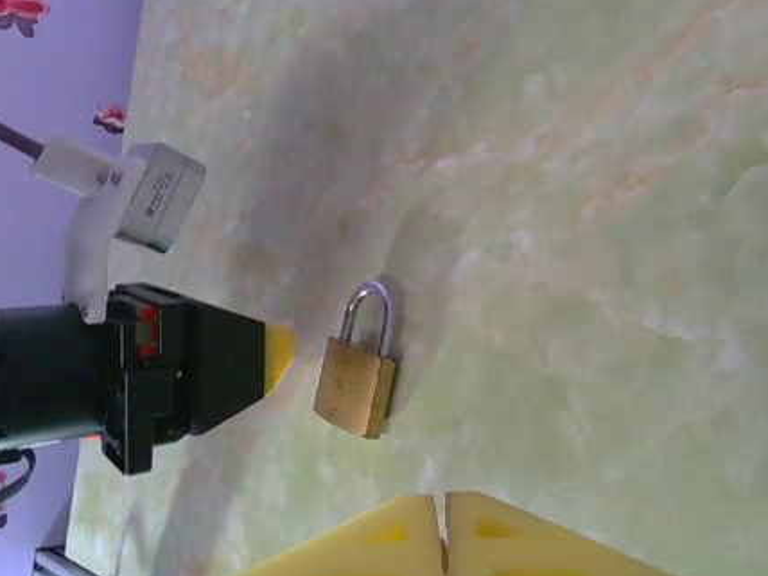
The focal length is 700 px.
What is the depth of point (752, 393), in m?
0.208
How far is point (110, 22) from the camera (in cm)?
87.8
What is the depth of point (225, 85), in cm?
56.8
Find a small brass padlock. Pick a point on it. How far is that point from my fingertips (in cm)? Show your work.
Where the fingertips would meet: at (441, 528), depth ~ 9.3 cm
Small brass padlock: at (357, 377), depth ~ 33.4 cm
Forward = object depth - fingertip depth = 33.4 - 9.3 = 24.1 cm
Right of the fingertips ~ -3.5 cm
Down from the fingertips ~ 2.2 cm
Total distance = sqrt(forward**2 + right**2 + down**2) = sqrt(24.1**2 + (-3.5)**2 + 2.2**2) = 24.5 cm
